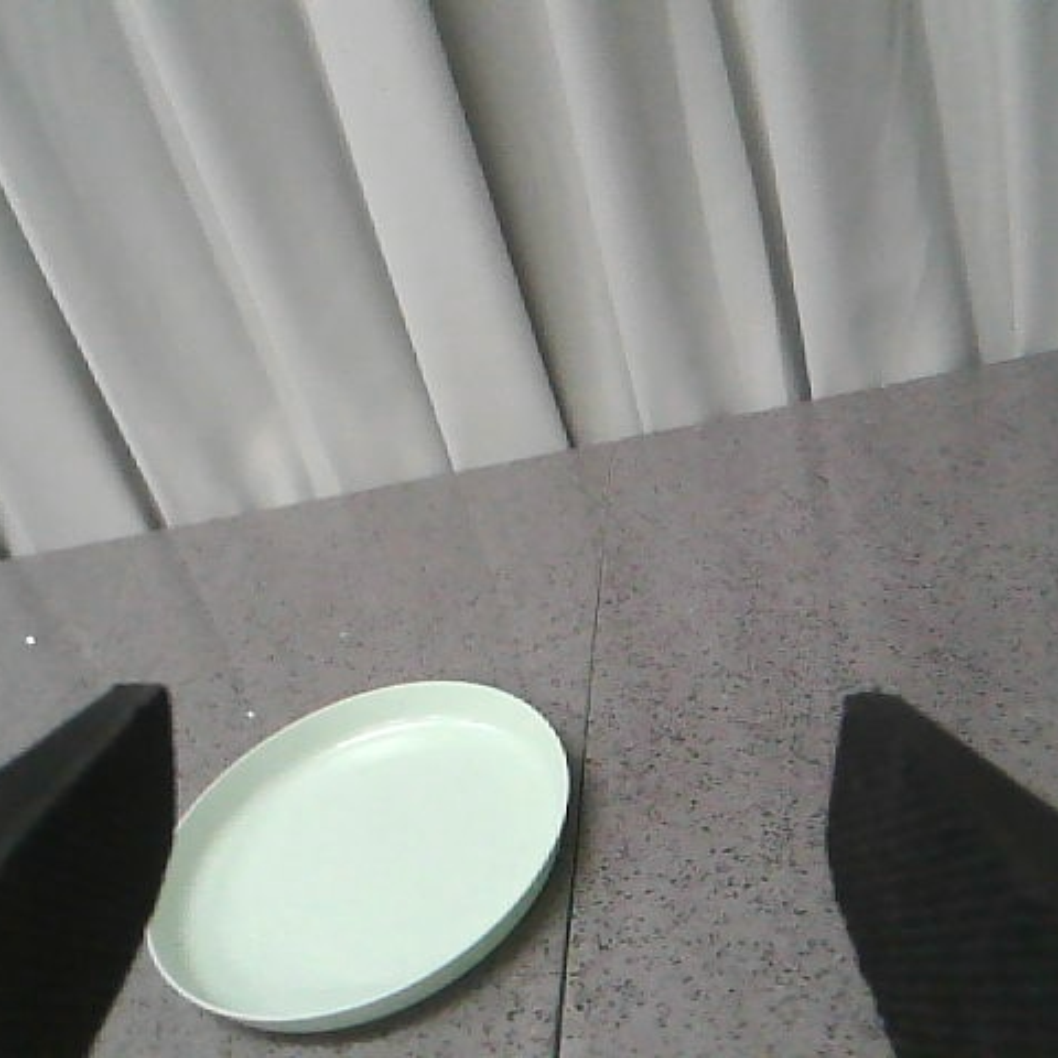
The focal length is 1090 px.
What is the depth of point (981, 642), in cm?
48.6
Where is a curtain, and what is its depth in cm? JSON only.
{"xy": [470, 241], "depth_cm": 72.6}
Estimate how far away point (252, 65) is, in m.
0.69
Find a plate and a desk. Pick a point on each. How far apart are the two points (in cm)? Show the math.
Plate: pixel (358, 858), depth ≈ 47.2 cm
Desk: pixel (955, 510), depth ≈ 58.6 cm
Offset in the image plane ≈ 33.8 cm
Depth offset = 58.6 − 47.2 = 11.4 cm
Total distance = √(offset in the image plane² + depth offset²) = √(33.8² + 11.4²) = 35.7 cm
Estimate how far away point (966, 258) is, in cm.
72.6
